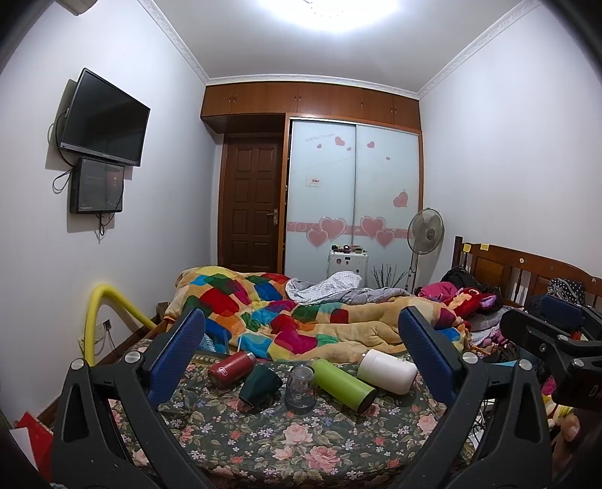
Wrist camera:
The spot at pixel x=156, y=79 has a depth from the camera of 123.9 centimetres.
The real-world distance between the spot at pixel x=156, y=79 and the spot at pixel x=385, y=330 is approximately 228.9 centimetres.
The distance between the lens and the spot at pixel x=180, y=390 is 43.5 centimetres.
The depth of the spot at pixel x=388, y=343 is 81.9 centimetres.
